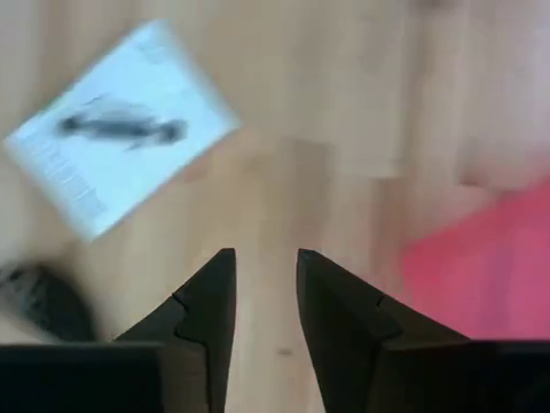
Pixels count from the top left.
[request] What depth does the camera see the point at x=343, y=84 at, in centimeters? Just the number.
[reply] 25.0
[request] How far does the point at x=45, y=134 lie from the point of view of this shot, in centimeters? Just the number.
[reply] 21.9
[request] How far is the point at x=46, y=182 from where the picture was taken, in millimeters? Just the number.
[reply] 221
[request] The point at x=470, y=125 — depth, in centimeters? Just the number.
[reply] 26.2
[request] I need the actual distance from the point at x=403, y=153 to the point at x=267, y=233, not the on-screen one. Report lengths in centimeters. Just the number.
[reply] 10.6
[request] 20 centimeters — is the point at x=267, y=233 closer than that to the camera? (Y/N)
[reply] N
